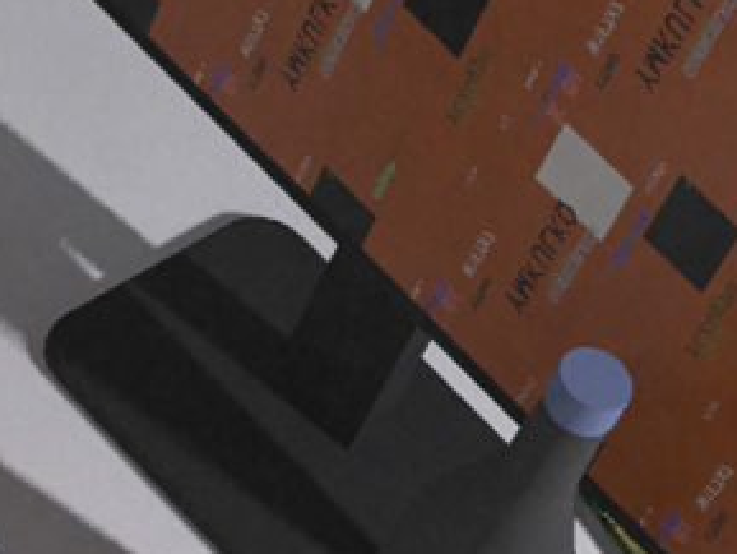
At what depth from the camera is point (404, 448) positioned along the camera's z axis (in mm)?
1509

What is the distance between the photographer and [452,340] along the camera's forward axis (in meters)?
1.398

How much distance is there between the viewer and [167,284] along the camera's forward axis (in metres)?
1.525

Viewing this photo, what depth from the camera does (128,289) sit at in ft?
4.971

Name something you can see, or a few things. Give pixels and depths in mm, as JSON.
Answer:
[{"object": "monitor", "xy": [526, 126], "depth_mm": 1310}]

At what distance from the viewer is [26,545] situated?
141.1 centimetres

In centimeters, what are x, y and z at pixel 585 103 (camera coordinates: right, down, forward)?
(9.0, -7.2, 128.1)

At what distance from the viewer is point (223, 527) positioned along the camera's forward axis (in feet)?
4.730

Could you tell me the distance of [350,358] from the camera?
146.6 centimetres

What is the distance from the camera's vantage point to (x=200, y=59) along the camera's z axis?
1437mm
